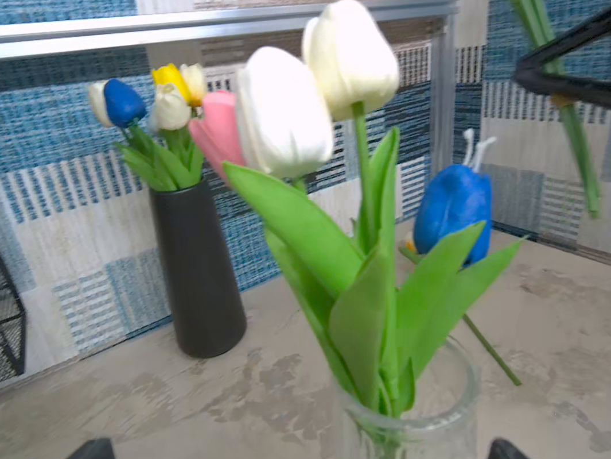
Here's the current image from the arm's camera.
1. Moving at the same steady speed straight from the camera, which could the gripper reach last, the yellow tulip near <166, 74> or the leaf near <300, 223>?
The yellow tulip
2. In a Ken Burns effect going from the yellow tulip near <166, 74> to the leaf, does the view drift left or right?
Right
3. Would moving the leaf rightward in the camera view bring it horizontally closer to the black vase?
No
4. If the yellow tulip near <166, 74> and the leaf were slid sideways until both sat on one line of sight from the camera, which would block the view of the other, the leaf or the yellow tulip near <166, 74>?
The leaf
